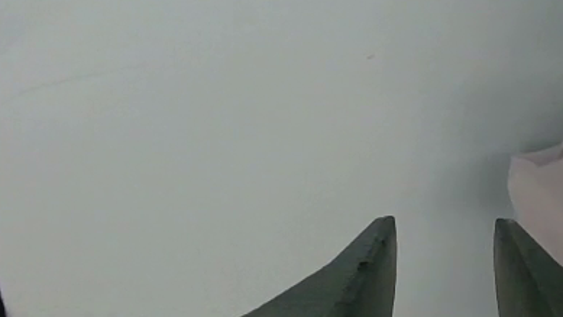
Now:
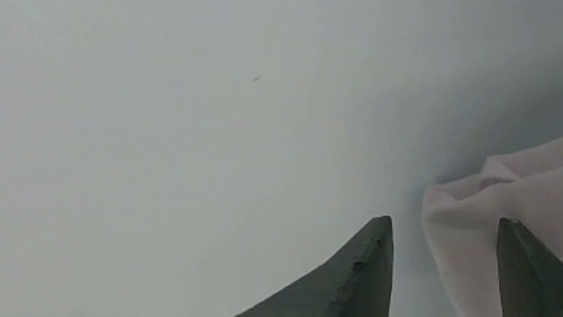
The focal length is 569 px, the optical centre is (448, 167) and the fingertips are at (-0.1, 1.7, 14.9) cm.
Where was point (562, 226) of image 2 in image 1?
out of view
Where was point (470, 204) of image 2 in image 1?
[549, 171]
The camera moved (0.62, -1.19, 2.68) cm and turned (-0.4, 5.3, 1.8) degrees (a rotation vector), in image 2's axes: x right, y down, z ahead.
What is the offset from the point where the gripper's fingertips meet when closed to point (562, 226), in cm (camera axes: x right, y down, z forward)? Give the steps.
Same point in image 1: out of view, so can't triangulate
Estimated depth ≈ 16.0 cm
Right of the camera = (x − centre x) × depth / focal length = (562 − 448) × 16.0 / 569 = 3.2 cm
Down from the camera = (y − centre y) × depth / focal length = (226 − 167) × 16.0 / 569 = 1.7 cm
From the fingertips = (right, down, depth) − fingertips = (3.2, 1.7, 16.0) − (-0.1, 1.7, 14.9) = (3.3, 0.0, 1.1) cm
Between the fingers? maybe
